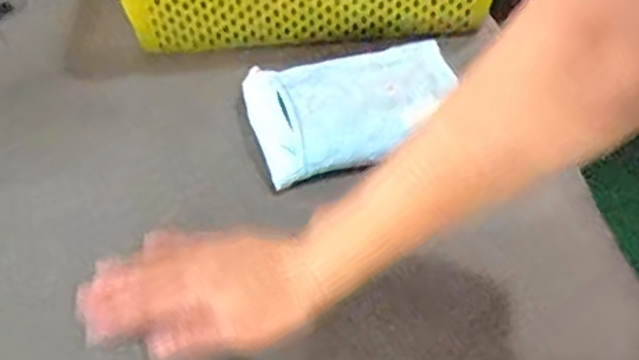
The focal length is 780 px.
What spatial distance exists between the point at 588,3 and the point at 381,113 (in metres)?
0.241

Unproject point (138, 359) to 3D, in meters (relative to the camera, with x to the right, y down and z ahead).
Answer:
(-0.108, 0.106, 0.464)

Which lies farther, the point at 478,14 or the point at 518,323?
the point at 478,14

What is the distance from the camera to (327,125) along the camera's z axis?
1.905ft

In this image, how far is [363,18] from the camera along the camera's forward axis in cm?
66.5

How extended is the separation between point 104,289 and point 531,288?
273 mm

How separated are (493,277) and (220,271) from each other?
0.177m

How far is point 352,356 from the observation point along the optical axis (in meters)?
0.464

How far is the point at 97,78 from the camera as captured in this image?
2.239 ft

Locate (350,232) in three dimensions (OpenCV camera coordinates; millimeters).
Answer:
(18, 30, 447)

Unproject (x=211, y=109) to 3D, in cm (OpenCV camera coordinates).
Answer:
(-8.6, -5.7, 62.2)

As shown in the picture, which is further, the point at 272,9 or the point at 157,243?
the point at 272,9

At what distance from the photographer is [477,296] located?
0.497m

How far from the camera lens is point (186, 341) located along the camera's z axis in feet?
1.517

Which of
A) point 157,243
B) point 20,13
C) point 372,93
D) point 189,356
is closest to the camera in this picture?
point 189,356

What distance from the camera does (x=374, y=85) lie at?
23.67 inches

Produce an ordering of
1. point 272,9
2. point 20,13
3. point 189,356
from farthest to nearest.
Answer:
1. point 20,13
2. point 272,9
3. point 189,356

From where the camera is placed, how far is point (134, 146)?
0.598 metres

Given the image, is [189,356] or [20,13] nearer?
[189,356]

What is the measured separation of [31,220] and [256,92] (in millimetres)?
192

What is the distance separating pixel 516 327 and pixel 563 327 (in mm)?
29

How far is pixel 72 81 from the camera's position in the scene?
26.65 inches

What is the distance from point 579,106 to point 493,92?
4.2 cm
